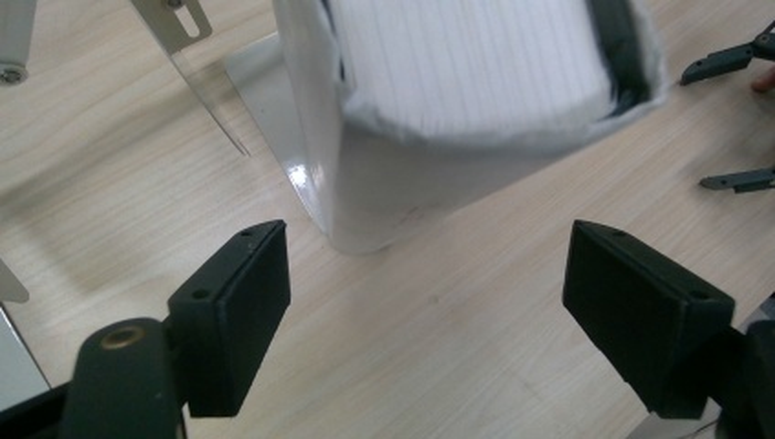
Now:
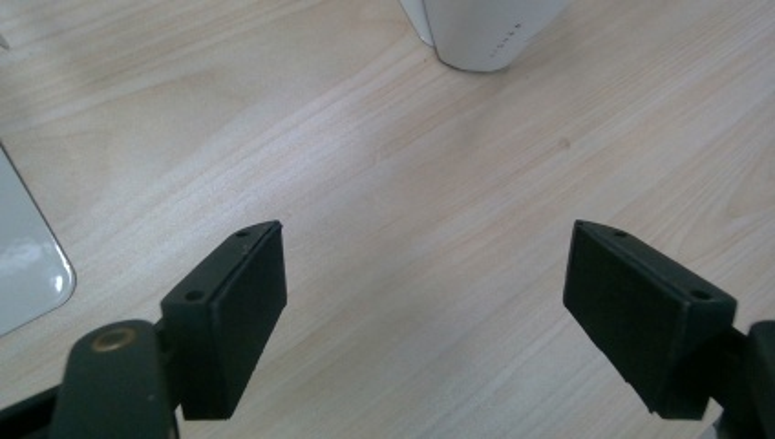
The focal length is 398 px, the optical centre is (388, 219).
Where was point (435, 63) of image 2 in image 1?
[330, 249]
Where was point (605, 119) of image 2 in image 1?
[469, 276]
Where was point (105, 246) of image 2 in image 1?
hidden
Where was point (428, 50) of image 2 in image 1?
[324, 239]
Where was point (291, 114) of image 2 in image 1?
hidden
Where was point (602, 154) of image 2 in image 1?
[465, 304]
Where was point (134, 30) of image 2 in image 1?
[110, 251]
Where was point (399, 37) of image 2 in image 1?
[302, 231]
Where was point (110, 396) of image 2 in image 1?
on the gripper
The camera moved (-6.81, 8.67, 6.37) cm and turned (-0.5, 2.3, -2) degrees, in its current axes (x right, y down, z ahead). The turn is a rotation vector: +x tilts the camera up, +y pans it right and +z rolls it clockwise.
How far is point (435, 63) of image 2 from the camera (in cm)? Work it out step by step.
Same point in image 1: (330, 249)
Lens distortion: small
Corrected for the turn = (330, 249) rotated by (0.5, -2.3, 2) degrees = (313, 243)
Disparity in y = 243 - 63 = 180 px
Pixels from centre = 243 - 219 = 24 px
Depth = (focal length * move down - pixels from centre * move ahead) / disparity = (398 * 8.67 - 24 * 6.37) / 180 = (3450.66 - 152.88) / 180 = 3297.78 / 180 = 18.3 cm
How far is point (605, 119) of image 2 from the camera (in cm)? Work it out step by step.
Same point in image 1: (469, 276)
Lens distortion: small
Corrected for the turn = (469, 276) rotated by (0.5, -2.3, 2) degrees = (450, 275)
Disparity in y = 275 - 119 = 156 px
Pixels from centre = 275 - 219 = 56 px
Depth = (focal length * move down - pixels from centre * move ahead) / disparity = (398 * 8.67 - 56 * 6.37) / 156 = (3450.66 - 356.72) / 156 = 3093.94 / 156 = 19.8 cm
